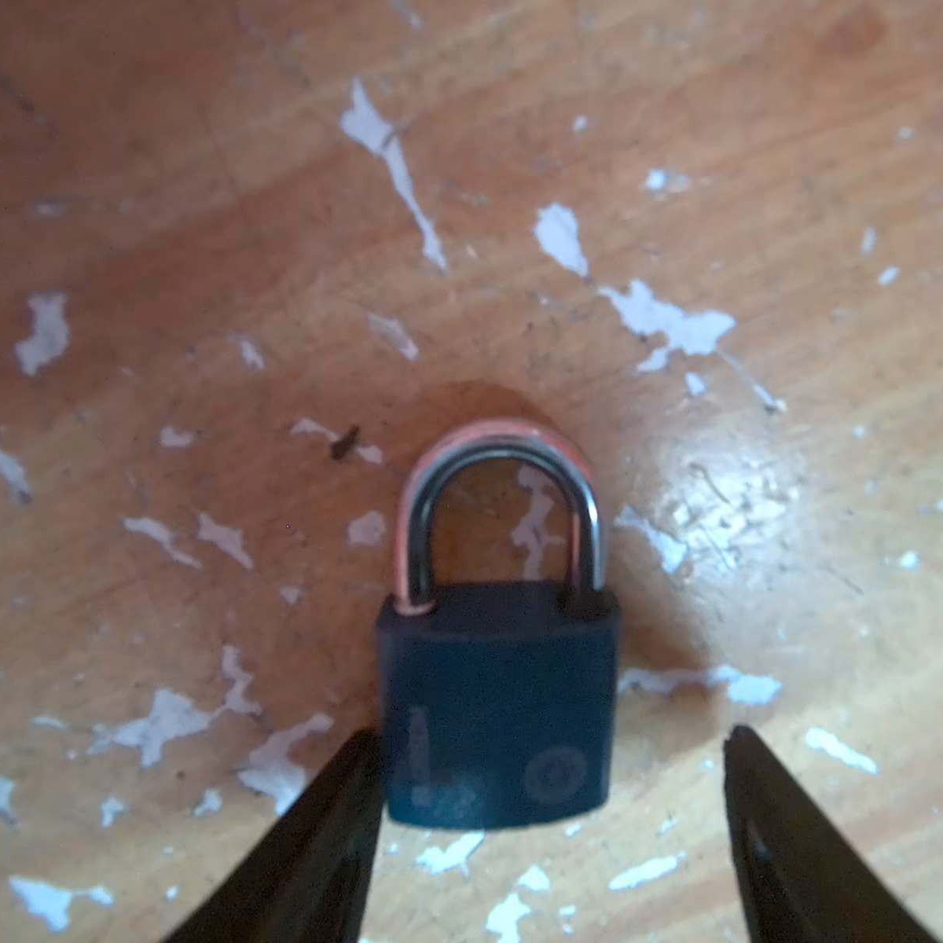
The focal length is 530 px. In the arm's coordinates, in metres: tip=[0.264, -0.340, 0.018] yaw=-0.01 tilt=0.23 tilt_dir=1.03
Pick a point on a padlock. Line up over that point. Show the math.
Padlock: at (498, 656)
Going straight down, the gripper lands at: (545, 759)
Offset right in the picture: about -0.008 m
Offset up in the picture: about 0.026 m
Picture right, in the arm's axes = (cos(yaw), sin(yaw)) = (cos(-0.01), sin(-0.01)) = (1.000, -0.010)
Picture up, in the arm's axes = (-sin(yaw), cos(yaw)) = (0.010, 1.000)
Move = offset right * picture right + offset up * picture up = -0.008 * (1.000, -0.010) + 0.026 * (0.010, 1.000) = (-0.008, 0.026) m
Target = tip + move = (0.264, -0.340) + (-0.008, 0.026) = (0.256, -0.314) m
Length of the move = sqrt((-0.008)^2 + 0.026^2) = 0.027 m
Already lined up (within 0.02 m)? 0.027 >= 0.02, so no
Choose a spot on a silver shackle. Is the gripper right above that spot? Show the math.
Silver shackle: at (519, 440)
Going straight down, the gripper lands at: (545, 759)
Offset right in the picture: about -0.004 m
Offset up in the picture: about 0.055 m
Picture right, in the arm's axes = (cos(yaw), sin(yaw)) = (cos(-0.01), sin(-0.01)) = (1.000, -0.010)
Picture up, in the arm's axes = (-sin(yaw), cos(yaw)) = (0.010, 1.000)
Move = offset right * picture right + offset up * picture up = -0.004 * (1.000, -0.010) + 0.055 * (0.010, 1.000) = (-0.003, 0.055) m
Target = tip + move = (0.264, -0.340) + (-0.003, 0.055) = (0.261, -0.285) m
Length of the move = sqrt((-0.003)^2 + 0.055^2) = 0.055 m
Lined up (within 0.02 m)? 0.055 >= 0.02, so no
